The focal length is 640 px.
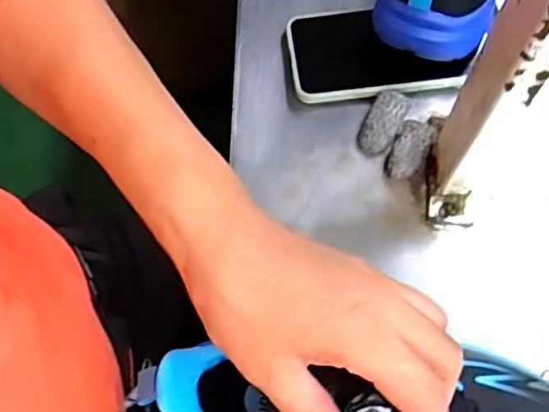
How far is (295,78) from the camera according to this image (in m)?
0.473

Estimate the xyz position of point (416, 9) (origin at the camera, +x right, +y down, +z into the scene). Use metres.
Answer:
(0.095, -0.131, 0.426)

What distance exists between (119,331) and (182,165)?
200 millimetres

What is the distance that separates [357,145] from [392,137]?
2.5 cm

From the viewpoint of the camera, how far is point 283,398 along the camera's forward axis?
0.862ft

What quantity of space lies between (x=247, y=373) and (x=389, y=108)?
251 millimetres

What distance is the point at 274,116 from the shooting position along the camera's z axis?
1.581ft

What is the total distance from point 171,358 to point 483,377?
170 mm

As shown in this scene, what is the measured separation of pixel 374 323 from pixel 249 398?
143 mm

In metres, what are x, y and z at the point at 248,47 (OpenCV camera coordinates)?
(-0.020, -0.124, 0.498)

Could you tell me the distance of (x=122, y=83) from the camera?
27.7cm

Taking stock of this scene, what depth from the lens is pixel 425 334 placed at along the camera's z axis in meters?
0.268

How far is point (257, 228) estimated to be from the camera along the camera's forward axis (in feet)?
0.869

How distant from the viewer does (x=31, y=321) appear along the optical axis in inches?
11.49

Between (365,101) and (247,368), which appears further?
(365,101)

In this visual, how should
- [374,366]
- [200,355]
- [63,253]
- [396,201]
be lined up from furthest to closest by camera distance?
[396,201], [63,253], [200,355], [374,366]

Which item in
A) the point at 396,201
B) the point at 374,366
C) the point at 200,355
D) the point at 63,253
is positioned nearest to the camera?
the point at 374,366

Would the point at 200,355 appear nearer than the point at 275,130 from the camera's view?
Yes

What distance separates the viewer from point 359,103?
18.87 inches

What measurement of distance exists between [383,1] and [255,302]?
0.280m

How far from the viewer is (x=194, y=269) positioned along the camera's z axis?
25.5 cm

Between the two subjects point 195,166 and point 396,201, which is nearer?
point 195,166

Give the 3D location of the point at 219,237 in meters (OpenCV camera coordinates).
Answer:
(-0.022, 0.012, 0.257)
